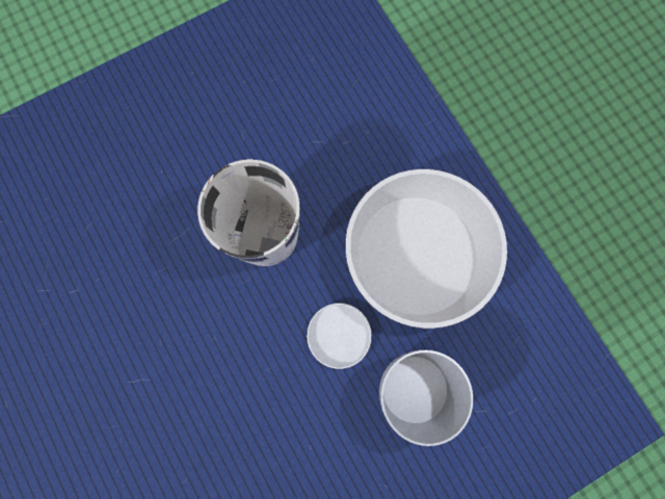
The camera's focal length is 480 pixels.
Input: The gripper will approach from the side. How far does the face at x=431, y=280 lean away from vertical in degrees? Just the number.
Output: 90
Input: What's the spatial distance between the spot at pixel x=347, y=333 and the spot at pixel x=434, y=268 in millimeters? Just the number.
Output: 107
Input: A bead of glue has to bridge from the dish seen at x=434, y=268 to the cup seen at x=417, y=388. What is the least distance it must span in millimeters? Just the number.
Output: 19
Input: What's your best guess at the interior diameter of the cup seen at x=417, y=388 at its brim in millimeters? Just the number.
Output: 72
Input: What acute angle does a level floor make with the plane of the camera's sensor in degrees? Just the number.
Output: 10
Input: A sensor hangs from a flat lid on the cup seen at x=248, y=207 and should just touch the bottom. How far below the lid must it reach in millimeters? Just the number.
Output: 97
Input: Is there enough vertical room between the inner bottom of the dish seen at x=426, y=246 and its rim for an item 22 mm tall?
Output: yep
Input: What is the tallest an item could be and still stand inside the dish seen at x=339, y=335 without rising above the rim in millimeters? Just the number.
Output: 7
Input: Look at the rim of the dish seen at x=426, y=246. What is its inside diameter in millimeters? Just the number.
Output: 137
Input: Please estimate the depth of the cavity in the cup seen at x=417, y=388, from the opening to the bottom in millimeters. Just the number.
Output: 58
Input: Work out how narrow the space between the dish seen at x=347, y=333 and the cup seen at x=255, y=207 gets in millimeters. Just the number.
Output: 61
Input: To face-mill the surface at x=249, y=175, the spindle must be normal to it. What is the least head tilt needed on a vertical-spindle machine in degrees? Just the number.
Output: 86
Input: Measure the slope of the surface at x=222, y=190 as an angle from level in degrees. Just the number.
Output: 86
